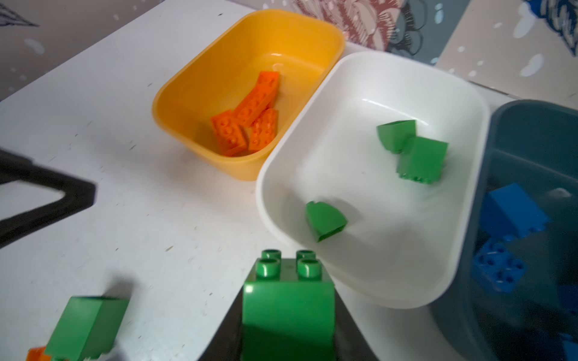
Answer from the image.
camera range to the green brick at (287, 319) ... 6.6 cm
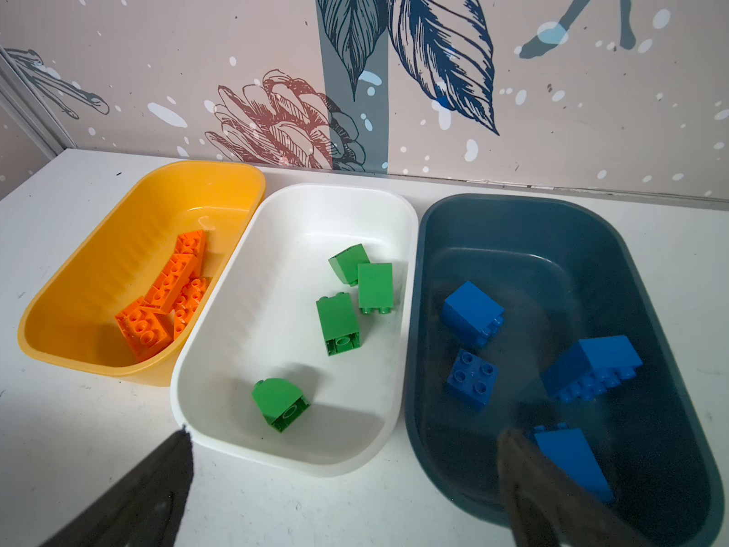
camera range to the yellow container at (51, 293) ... 26.5 cm
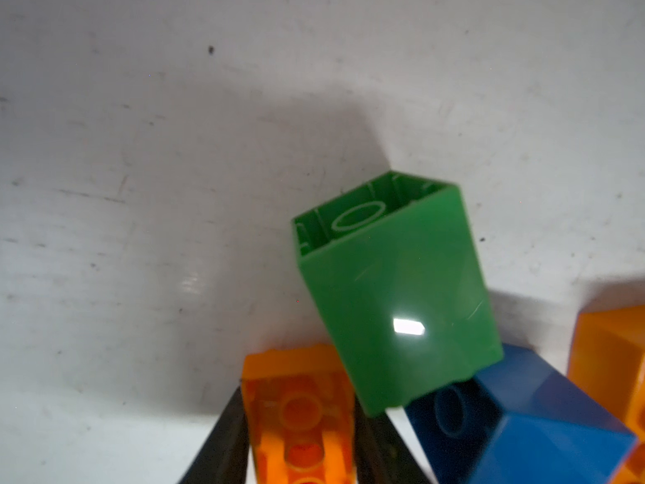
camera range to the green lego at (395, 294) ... 5.5 cm
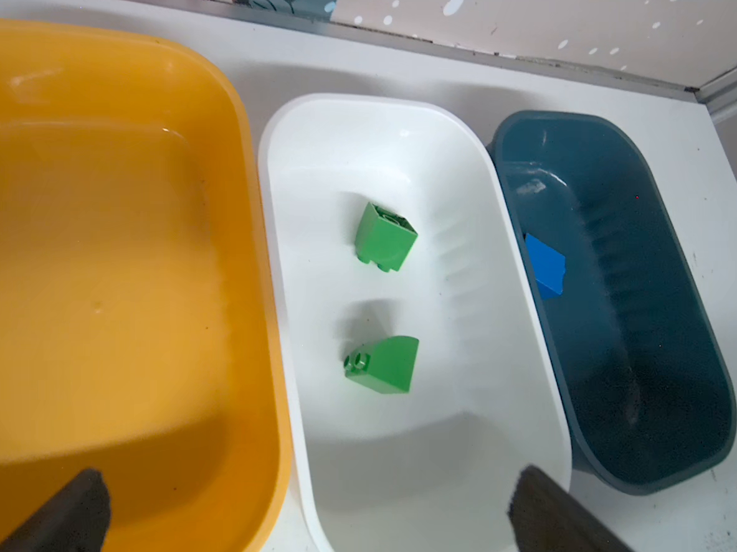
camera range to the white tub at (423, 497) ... 28.1 cm
